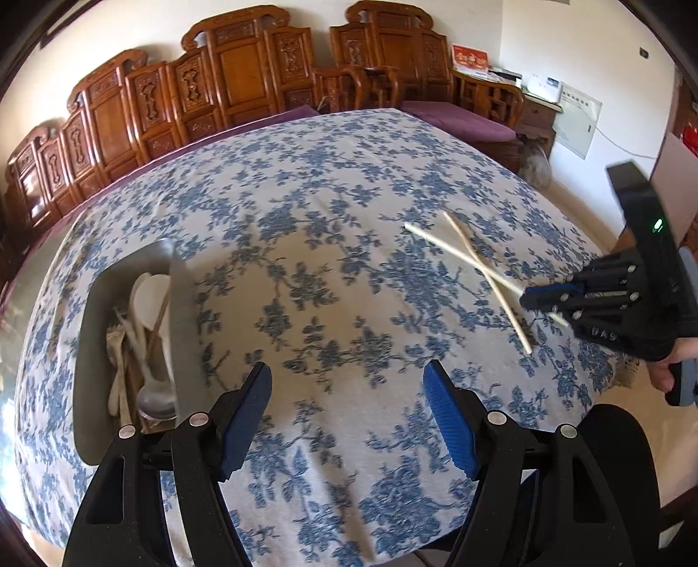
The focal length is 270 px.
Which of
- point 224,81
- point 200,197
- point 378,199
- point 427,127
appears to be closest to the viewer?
point 378,199

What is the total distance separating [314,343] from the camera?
209mm

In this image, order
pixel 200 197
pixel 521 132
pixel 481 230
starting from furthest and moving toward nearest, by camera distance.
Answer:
pixel 521 132
pixel 200 197
pixel 481 230

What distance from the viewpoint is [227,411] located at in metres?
0.08

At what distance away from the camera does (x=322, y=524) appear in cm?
12.6

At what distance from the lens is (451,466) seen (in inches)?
5.76

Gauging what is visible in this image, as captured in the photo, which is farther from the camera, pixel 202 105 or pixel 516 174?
pixel 516 174

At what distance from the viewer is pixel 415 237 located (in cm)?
28.0

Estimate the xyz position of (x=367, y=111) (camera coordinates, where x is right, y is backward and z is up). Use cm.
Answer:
(5.4, -62.0, 51.8)

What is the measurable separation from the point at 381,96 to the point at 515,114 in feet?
2.29

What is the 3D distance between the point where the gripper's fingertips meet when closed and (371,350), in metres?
0.07

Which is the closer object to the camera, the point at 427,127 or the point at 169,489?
the point at 169,489

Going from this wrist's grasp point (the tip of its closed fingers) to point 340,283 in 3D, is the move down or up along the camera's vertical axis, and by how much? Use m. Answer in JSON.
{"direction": "up", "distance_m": 0.047}

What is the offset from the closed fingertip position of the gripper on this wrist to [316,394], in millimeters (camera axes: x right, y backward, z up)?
(-23, -53, -36)

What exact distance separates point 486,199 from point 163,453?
0.42 metres

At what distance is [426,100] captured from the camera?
116.4 centimetres

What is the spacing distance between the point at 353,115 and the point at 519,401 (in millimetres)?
711

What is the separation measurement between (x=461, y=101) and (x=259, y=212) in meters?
1.49

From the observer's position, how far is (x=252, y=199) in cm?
34.6

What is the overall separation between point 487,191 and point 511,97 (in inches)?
43.00

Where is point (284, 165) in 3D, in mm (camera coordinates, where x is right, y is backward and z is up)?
(-109, -406, 223)

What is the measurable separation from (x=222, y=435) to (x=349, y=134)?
1.878 ft

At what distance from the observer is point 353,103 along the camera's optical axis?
0.73 metres

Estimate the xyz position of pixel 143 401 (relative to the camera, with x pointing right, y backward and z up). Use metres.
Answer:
(-0.153, -0.146, -0.078)

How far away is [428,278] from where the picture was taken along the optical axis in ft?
0.81

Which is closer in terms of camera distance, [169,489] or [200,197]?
[169,489]

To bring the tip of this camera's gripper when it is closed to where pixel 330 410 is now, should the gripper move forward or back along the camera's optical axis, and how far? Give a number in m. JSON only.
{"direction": "forward", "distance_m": 0.046}
